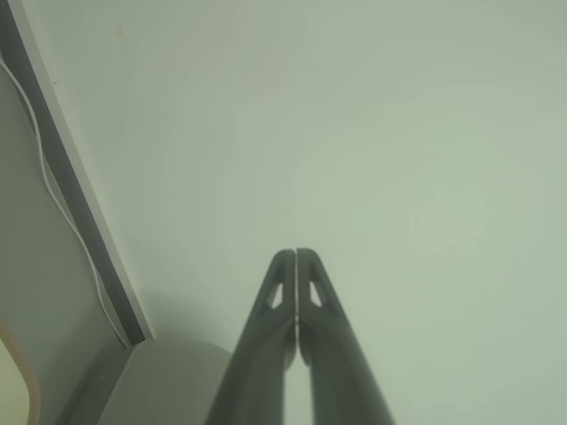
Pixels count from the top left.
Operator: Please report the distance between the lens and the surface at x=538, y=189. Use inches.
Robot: Approximately 25.8 inches.
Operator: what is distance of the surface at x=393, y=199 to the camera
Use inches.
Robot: It's roughly 27.6 inches from the lens.
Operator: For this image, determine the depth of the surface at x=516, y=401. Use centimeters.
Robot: 93.4 centimeters, roughly.
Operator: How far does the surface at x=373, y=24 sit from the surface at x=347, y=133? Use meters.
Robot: Estimated: 0.175 meters.
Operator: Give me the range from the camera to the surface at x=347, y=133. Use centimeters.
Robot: Around 65.0 centimeters.
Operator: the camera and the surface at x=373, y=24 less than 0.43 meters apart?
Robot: no
